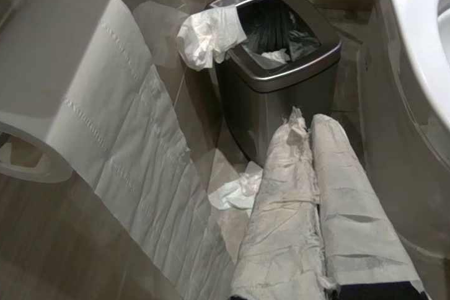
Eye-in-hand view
Side to side, the width of the tissue @ (212,33) is about 10.7 cm.
The distance between the lens and the tissue @ (212,33) is 67.4 cm.
